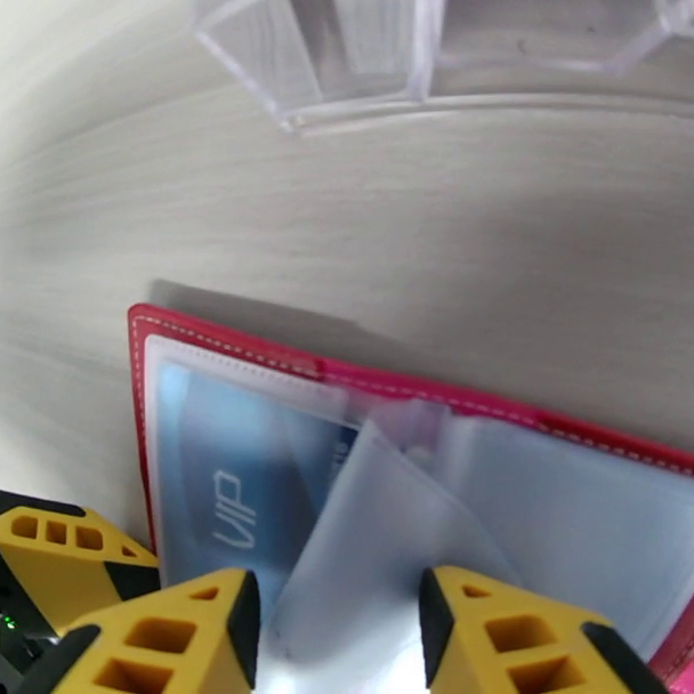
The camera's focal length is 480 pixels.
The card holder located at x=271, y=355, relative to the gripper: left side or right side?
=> left
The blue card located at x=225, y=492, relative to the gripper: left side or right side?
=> left
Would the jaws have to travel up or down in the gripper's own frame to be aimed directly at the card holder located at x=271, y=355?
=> up
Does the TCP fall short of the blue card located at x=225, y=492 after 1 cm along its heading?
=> yes
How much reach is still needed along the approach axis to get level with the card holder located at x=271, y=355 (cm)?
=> approx. 3.0 cm
